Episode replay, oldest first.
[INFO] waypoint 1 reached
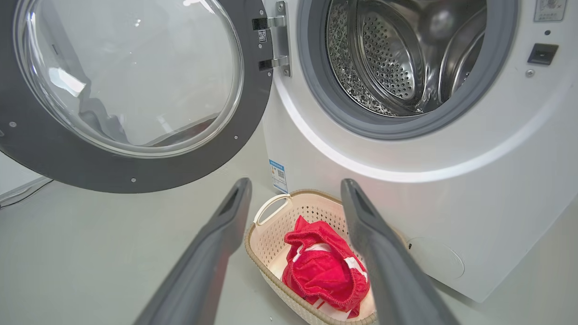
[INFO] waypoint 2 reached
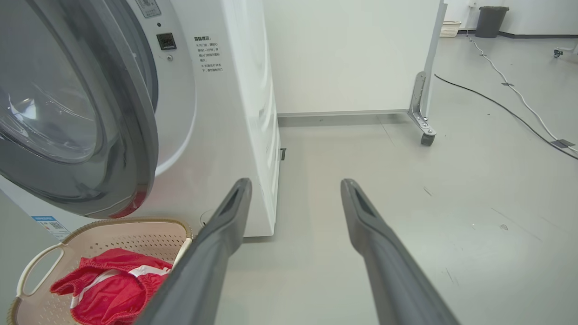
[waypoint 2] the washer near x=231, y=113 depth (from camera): 340 millimetres.
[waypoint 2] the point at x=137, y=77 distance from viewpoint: 206 millimetres.
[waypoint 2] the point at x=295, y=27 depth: 753 millimetres.
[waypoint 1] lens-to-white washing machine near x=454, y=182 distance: 336 millimetres.
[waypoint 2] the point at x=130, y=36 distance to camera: 287 millimetres.
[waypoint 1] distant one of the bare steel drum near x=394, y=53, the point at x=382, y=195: The bare steel drum near x=394, y=53.
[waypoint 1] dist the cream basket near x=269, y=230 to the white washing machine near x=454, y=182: 344 millimetres.
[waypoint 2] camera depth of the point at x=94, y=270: 355 millimetres.
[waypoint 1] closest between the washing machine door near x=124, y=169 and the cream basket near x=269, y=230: The washing machine door.
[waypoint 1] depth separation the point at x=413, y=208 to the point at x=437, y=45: 160 millimetres.
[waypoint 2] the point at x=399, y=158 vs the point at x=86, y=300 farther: The point at x=399, y=158.
